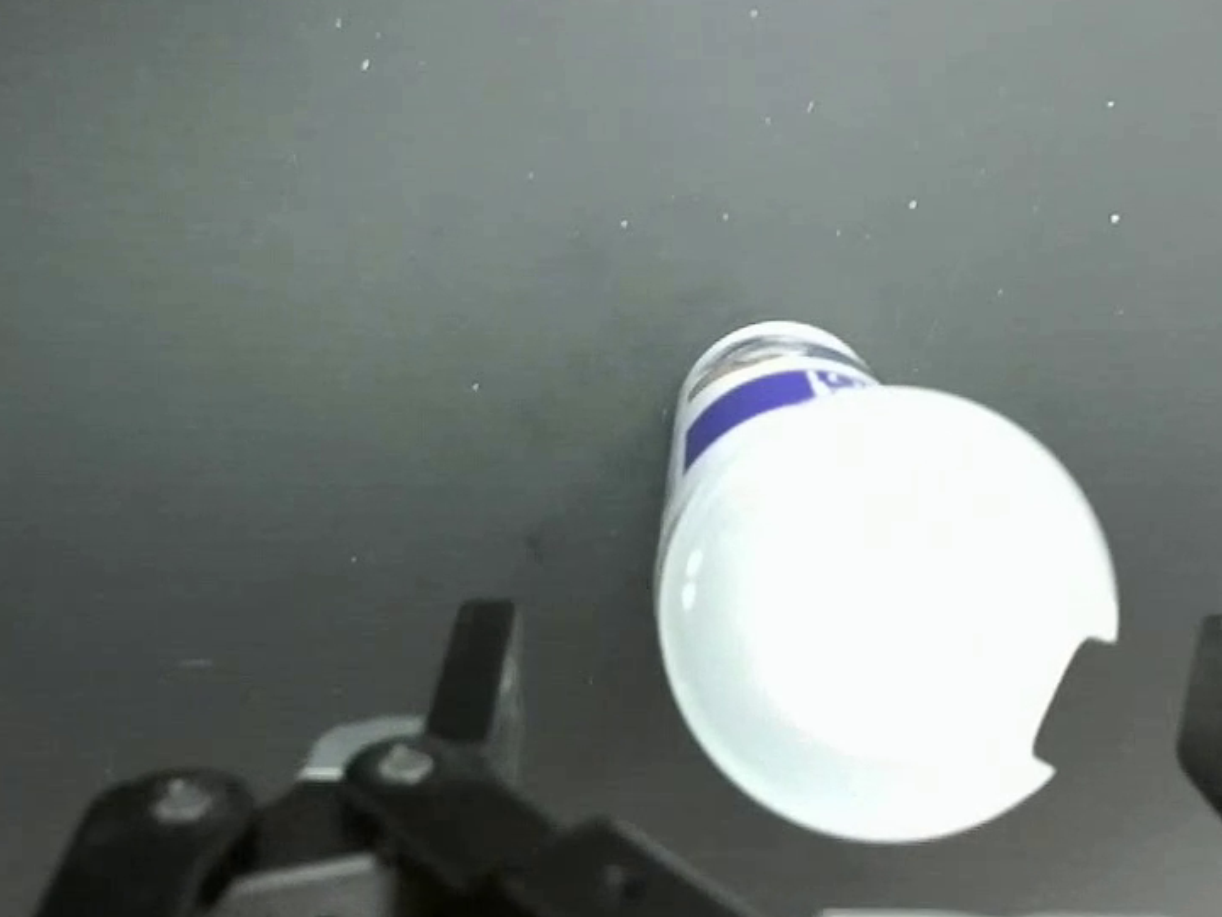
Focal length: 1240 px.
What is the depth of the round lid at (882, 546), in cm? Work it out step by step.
True span ≈ 7.6 cm
Edges: (760, 804), (955, 396)
Span in the image = √((955 − 760)² + (804 − 396)²) = 452 px
Depth = focal length × true span ÷ span in the image = 1240 × 7.6 ÷ 452 = 20.8 cm
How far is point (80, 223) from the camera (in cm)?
36.7
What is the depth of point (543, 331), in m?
0.369
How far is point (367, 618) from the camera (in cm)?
39.6
